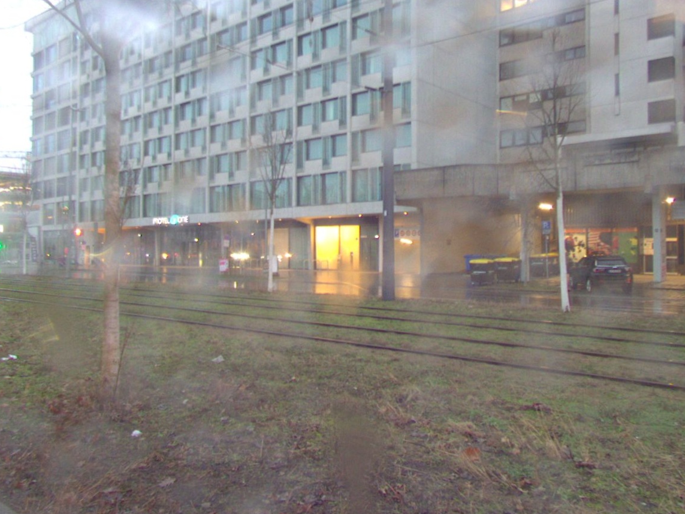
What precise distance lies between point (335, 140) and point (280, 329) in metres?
37.4

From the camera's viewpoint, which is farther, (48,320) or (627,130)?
(627,130)

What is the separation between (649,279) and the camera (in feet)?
111

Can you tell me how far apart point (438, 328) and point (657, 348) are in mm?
3528

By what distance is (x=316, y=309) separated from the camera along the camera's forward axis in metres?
14.2

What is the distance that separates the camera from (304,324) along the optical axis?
1132 cm

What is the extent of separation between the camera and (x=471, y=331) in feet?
34.7

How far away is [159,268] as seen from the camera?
212 feet

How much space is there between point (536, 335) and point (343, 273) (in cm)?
3797

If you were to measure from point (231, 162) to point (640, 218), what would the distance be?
1322 inches

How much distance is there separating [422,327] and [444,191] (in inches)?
1029

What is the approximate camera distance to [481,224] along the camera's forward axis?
47.1 meters

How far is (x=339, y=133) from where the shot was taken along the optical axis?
45.1 meters

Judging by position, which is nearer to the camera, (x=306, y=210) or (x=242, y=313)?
(x=242, y=313)

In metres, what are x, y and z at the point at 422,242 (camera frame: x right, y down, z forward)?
(5.46, -0.96, 40.79)

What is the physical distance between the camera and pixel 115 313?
43.6ft

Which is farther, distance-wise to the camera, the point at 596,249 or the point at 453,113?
the point at 453,113

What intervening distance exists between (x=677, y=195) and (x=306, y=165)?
84.8 ft

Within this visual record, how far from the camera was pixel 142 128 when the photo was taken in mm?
62811

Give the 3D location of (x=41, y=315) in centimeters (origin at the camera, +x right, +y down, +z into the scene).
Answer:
(-660, 125, 1300)

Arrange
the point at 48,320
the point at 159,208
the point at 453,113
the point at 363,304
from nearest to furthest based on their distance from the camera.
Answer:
the point at 48,320 < the point at 363,304 < the point at 453,113 < the point at 159,208

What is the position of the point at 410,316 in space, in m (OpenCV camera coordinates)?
(1.43, 1.22, 12.66)

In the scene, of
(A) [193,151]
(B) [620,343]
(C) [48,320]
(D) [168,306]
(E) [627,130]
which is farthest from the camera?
(A) [193,151]
